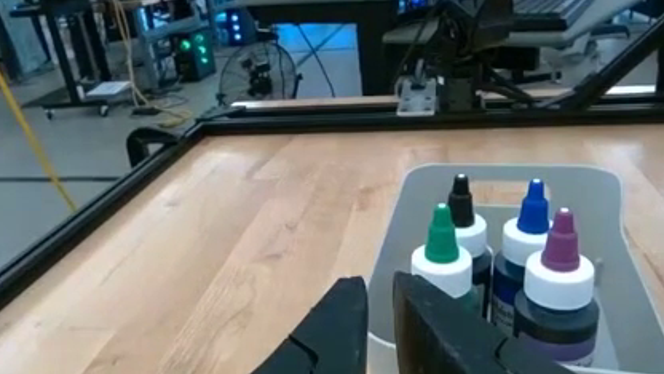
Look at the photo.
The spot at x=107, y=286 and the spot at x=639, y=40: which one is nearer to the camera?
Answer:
spot at x=107, y=286
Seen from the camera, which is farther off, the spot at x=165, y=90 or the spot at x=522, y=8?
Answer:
spot at x=165, y=90
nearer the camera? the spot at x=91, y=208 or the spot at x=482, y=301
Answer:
spot at x=482, y=301
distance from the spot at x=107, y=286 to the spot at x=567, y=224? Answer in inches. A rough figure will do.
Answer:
14
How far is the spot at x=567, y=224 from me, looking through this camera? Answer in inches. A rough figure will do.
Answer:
8
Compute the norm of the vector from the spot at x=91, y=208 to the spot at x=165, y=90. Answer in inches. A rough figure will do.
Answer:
151
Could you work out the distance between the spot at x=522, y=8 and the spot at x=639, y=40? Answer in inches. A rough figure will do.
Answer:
14
